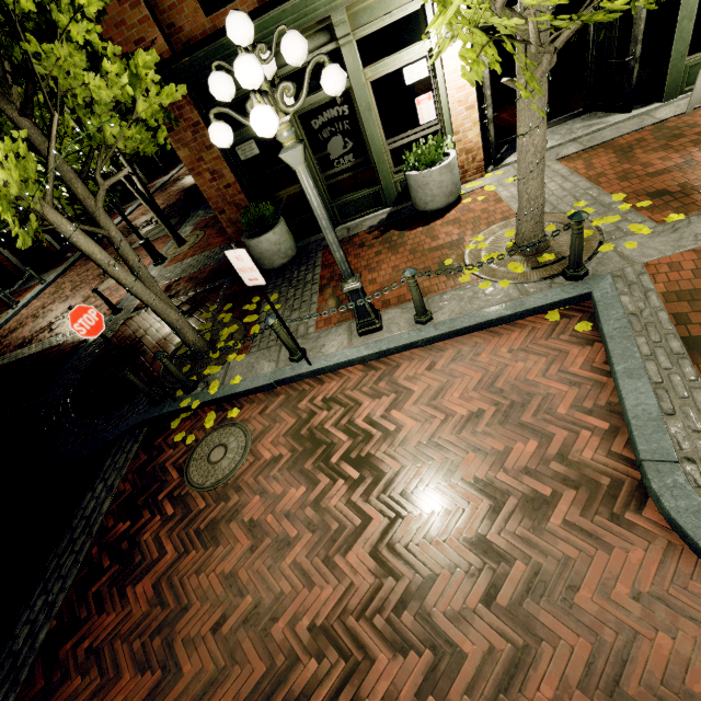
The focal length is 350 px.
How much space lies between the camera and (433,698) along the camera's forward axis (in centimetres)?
245

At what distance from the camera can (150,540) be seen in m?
4.24

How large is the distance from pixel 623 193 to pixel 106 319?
12488 millimetres

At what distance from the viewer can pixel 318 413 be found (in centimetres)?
470

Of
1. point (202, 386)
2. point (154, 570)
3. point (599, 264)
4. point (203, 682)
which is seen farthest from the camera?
point (202, 386)

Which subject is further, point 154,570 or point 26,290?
point 26,290

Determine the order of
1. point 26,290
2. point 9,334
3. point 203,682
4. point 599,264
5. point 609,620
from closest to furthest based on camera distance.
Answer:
1. point 609,620
2. point 203,682
3. point 599,264
4. point 9,334
5. point 26,290

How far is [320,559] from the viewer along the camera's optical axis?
11.1 ft

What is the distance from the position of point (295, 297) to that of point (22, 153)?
410 cm

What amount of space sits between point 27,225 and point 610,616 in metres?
6.65

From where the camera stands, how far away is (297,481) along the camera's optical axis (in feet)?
13.4

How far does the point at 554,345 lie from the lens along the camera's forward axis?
4.09 m

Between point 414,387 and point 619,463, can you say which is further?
point 414,387

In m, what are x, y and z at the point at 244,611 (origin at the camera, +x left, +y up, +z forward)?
(0.99, -2.45, 3.29)

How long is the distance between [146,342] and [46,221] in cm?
400

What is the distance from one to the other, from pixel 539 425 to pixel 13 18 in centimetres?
626

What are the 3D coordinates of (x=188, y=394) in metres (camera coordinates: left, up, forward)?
(2.69, -0.74, 5.84)

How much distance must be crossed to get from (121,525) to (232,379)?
7.81ft

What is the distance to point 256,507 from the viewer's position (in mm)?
4023

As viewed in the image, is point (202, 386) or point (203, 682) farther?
point (202, 386)

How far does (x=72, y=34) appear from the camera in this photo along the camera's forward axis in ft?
10.8

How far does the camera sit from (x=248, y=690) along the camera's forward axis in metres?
2.86

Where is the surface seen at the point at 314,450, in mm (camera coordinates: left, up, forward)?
(436, -1228, 4293)
